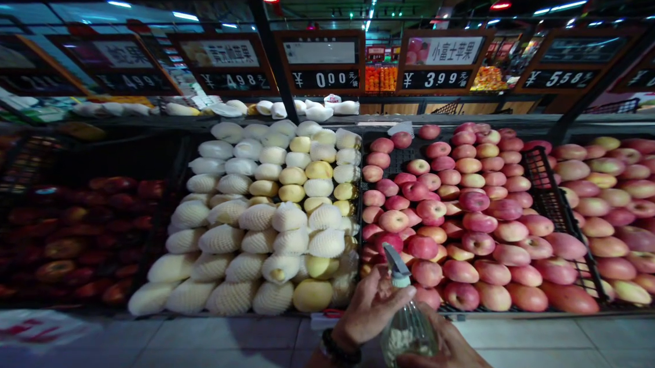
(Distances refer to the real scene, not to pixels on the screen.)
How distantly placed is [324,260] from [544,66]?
3.437ft

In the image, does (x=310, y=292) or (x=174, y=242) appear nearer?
(x=310, y=292)

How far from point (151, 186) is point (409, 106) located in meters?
3.048

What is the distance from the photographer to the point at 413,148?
64.0 centimetres

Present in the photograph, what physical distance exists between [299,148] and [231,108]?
2.175 ft

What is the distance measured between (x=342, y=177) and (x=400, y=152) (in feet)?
0.834

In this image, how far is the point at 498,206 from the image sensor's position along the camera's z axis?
1.392 feet

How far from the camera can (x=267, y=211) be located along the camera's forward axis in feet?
1.709

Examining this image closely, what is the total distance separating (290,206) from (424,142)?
563mm

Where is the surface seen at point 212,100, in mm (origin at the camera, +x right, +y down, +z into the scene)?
(-3166, -3151, 5924)

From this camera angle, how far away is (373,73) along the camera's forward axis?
2.635 meters

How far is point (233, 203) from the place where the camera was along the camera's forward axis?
55.0cm

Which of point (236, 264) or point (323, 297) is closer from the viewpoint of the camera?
point (323, 297)

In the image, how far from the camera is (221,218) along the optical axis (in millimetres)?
527

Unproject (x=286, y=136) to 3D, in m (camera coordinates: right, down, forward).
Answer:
(-0.138, -0.224, 0.693)

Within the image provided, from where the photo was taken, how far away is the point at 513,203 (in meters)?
0.409

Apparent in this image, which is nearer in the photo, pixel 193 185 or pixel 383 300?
pixel 383 300

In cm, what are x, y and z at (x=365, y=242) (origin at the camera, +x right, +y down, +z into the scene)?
(11.0, 22.3, 51.4)

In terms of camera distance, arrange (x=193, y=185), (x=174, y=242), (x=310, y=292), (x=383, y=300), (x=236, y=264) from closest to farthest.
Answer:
(x=383, y=300) < (x=310, y=292) < (x=236, y=264) < (x=174, y=242) < (x=193, y=185)

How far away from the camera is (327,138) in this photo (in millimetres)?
631

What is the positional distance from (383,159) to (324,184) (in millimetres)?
217

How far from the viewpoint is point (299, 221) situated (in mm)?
505

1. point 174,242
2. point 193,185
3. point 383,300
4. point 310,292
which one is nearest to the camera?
point 383,300
